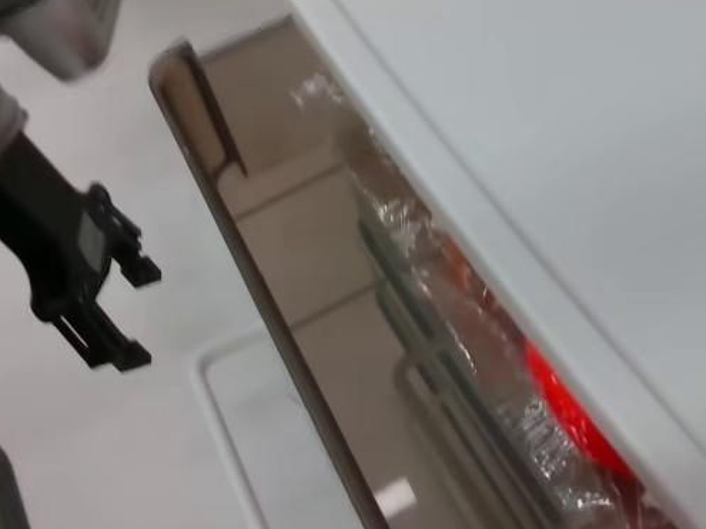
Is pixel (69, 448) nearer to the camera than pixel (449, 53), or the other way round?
pixel (449, 53)
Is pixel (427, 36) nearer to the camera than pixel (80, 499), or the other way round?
pixel (427, 36)
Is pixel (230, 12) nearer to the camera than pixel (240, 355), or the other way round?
pixel (240, 355)
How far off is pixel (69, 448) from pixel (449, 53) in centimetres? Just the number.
38.2
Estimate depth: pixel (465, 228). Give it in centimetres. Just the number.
27.1
